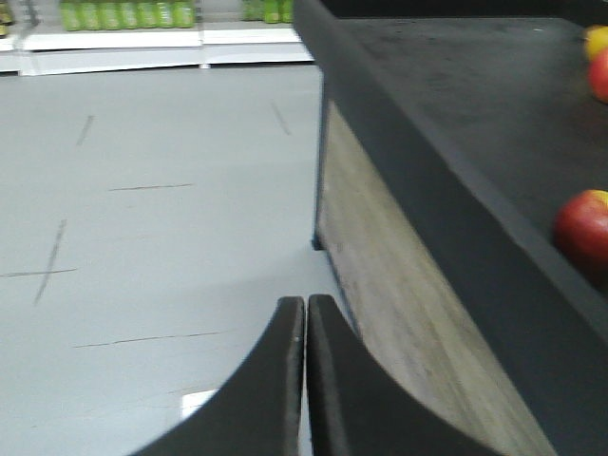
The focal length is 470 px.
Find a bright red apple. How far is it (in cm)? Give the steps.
Pixel: (598, 68)
Opposite edges: (598, 54), (598, 98)
Apparent span = 98 - 54 = 44 px
True span ≈ 7.3 cm
Depth = focal length · true span / apparent span = 470 · 7.3 / 44 = 78.0 cm
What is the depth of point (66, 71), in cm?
260.5
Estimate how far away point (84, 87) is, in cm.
247.7
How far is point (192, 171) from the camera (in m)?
1.872
